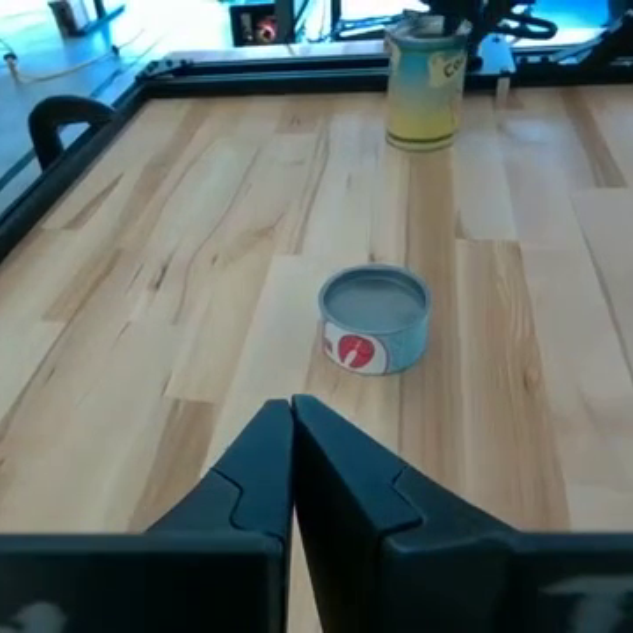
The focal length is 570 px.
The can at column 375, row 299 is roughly 5.9 cm across.
